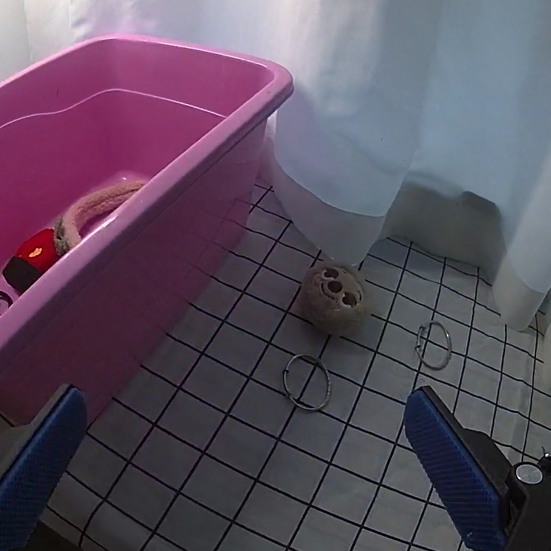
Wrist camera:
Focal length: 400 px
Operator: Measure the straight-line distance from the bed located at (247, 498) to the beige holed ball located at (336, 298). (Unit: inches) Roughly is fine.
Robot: approximately 7 in
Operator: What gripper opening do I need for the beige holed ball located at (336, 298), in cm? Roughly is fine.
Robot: approximately 7 cm
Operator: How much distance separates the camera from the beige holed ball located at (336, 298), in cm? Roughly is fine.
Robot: approximately 34 cm
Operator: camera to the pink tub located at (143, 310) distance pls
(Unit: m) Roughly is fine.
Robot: approximately 0.28 m
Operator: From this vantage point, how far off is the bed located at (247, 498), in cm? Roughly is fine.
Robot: approximately 27 cm
